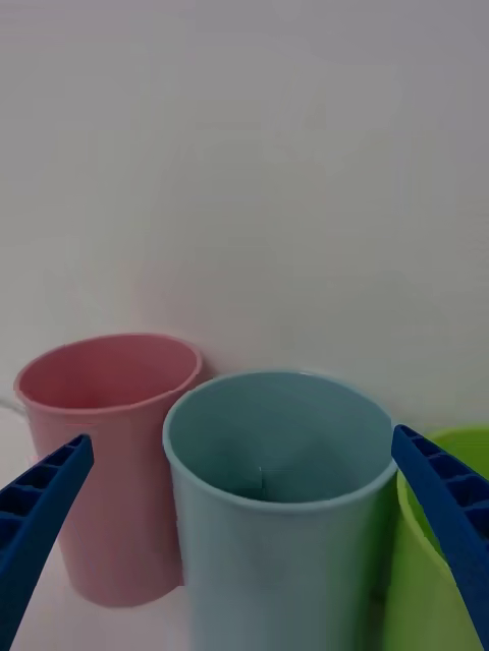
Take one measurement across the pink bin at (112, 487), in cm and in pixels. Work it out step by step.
True span: about 26.7 cm
Edges: (99, 338), (170, 590)
Apparent span = sqrt((170 - 99)^2 + (590 - 338)^2) = 262 px
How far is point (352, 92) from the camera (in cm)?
28.0
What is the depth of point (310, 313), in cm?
34.7
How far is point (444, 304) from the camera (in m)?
0.29
